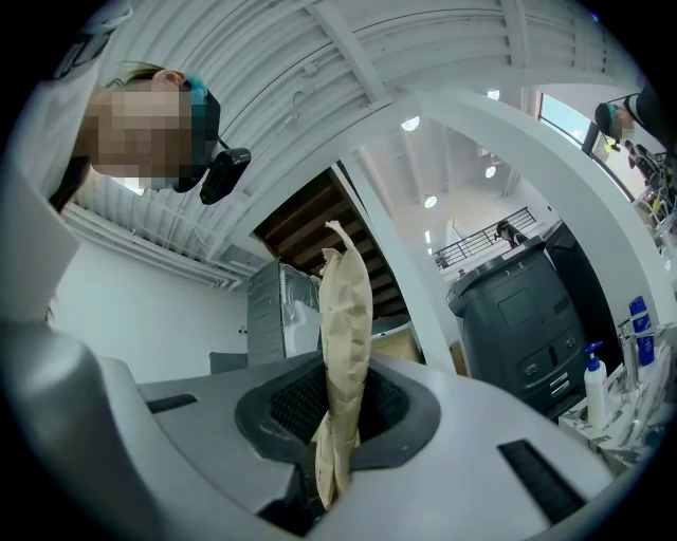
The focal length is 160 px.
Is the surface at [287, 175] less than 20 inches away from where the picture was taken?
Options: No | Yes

No

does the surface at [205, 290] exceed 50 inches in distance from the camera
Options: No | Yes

Yes

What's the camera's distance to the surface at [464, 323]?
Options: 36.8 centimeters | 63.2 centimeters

63.2 centimeters

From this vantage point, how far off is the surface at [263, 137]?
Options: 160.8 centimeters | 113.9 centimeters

113.9 centimeters

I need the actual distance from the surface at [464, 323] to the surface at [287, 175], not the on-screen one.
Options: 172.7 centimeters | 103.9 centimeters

172.7 centimeters

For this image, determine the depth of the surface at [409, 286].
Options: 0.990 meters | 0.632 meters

0.632 meters

